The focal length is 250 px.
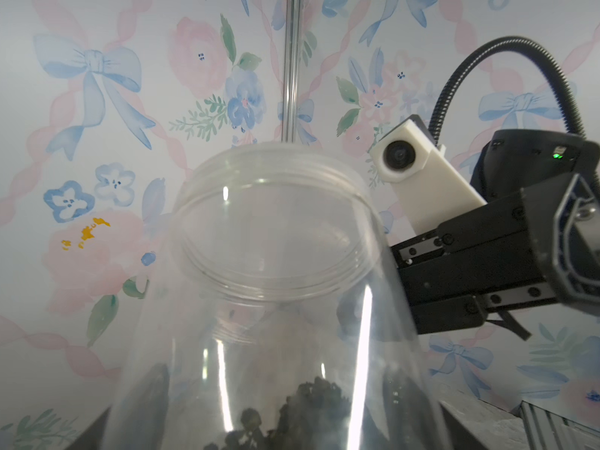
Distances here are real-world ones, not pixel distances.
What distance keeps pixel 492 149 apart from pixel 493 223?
0.359 feet

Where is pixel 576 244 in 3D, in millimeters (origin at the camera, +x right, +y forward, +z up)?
(107, 105, -7)

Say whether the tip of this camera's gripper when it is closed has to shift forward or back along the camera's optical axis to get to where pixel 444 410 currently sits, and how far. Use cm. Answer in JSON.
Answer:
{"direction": "forward", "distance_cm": 3.2}

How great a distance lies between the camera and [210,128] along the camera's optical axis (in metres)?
0.575

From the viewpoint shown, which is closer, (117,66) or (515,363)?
(117,66)

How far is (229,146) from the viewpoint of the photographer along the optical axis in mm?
634

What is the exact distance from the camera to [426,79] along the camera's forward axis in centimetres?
61.7

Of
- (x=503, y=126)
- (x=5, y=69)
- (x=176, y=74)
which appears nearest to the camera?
(x=5, y=69)

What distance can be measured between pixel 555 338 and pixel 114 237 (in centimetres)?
94.7

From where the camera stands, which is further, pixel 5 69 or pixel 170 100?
pixel 170 100

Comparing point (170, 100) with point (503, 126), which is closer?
point (170, 100)

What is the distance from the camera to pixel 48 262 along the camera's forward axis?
35.8 centimetres

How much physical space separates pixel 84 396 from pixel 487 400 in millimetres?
944

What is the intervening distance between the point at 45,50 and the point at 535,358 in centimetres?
107.8

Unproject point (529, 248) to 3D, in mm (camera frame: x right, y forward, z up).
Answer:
(134, 157, -13)

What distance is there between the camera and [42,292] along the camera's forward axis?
14.05 inches

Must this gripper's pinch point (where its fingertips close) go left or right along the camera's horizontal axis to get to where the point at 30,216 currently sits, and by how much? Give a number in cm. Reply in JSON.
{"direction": "left", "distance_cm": 37.9}

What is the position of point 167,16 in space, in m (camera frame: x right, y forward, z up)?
(-0.245, 0.454, 0.359)

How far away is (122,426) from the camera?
57mm

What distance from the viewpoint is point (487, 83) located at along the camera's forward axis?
56.4cm

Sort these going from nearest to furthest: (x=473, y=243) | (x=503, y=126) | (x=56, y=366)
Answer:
(x=473, y=243) → (x=56, y=366) → (x=503, y=126)

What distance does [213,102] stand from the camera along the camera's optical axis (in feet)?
1.872

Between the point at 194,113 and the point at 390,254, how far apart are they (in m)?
0.508

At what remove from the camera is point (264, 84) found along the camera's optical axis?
702 mm

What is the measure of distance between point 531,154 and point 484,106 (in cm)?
46.4

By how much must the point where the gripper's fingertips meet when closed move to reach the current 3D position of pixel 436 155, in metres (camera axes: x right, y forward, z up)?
(0.097, 0.082, 0.096)

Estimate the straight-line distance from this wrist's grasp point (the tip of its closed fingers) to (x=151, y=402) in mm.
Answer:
45
